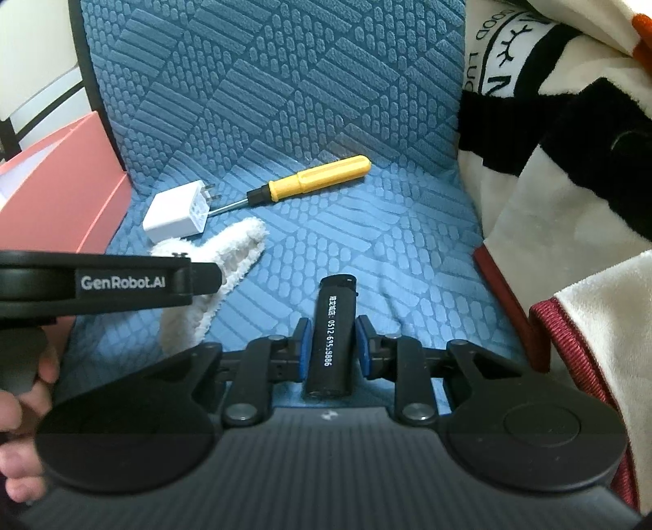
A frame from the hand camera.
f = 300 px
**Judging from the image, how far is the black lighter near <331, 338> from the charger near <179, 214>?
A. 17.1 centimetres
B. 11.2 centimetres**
A

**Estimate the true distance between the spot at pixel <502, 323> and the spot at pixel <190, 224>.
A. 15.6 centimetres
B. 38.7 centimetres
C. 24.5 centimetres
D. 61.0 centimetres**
C

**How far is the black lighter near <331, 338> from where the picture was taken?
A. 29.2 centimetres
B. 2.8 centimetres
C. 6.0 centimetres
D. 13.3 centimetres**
D

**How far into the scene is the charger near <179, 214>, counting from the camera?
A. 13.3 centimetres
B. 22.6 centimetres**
B

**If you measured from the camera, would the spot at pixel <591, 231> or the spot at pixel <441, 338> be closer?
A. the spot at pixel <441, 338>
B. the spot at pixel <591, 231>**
B

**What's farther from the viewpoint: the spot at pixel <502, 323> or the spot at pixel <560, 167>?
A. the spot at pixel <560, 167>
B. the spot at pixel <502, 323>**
B

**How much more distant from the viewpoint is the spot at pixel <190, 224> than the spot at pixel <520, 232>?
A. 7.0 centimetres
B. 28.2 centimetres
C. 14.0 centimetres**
A

